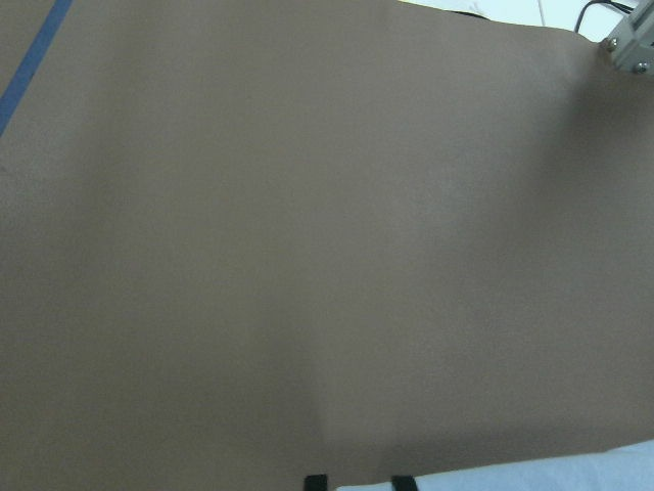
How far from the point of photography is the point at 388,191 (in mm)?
264

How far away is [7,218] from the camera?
0.220 meters

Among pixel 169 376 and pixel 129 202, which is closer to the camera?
pixel 169 376

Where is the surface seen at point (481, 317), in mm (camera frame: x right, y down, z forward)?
(77, 35, 238)

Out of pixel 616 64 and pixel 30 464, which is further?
pixel 616 64

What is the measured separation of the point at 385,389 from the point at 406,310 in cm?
4.0

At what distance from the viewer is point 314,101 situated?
284 mm

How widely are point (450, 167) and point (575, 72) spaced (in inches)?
5.60

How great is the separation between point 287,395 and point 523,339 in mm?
121

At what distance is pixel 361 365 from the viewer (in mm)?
217

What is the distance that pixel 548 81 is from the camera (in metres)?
0.328

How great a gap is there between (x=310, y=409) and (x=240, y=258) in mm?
78

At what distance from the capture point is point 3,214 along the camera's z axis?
0.221 meters

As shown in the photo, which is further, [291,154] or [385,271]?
[291,154]

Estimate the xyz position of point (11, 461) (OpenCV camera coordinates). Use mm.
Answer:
(-119, 81, 178)

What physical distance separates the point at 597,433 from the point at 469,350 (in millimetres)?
69

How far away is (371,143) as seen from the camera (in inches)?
10.92

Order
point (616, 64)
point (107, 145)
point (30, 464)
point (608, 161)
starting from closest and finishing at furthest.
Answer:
point (30, 464), point (107, 145), point (608, 161), point (616, 64)

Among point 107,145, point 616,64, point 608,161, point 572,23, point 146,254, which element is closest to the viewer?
point 146,254

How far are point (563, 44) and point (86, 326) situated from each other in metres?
0.361

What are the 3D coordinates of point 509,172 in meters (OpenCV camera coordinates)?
(0.109, -0.046, 0.285)

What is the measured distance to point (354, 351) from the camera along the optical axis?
0.721 ft

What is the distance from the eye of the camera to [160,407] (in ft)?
0.642
